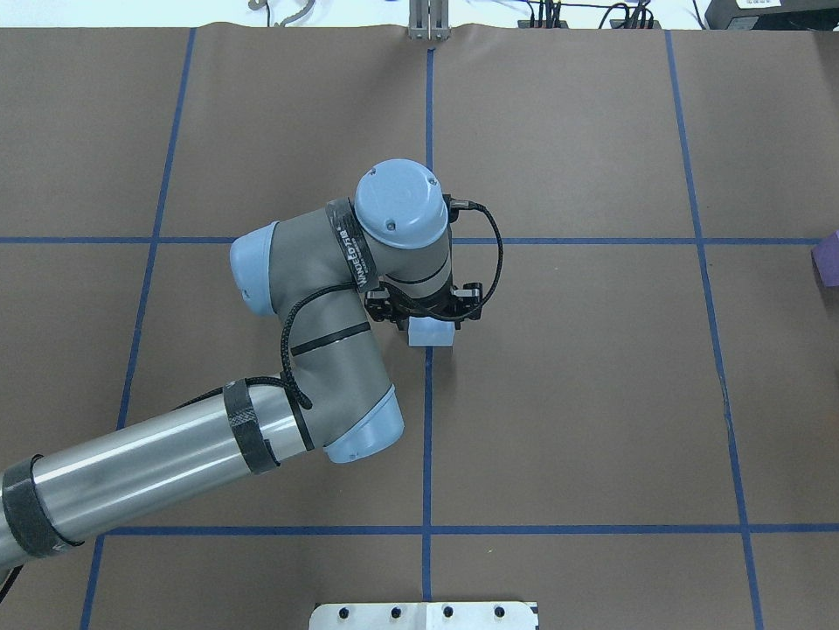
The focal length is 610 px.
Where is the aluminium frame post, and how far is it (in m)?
(428, 19), 0.992 m
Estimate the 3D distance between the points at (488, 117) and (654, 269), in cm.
35.3
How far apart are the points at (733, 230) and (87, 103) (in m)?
1.025
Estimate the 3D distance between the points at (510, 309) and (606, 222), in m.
0.203
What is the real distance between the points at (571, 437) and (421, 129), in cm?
52.8
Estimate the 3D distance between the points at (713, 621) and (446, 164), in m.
0.709
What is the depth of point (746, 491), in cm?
78.1
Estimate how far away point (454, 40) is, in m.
1.024
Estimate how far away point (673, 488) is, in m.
0.781
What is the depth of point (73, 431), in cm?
79.4
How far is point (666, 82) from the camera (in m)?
1.013
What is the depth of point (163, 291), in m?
0.863
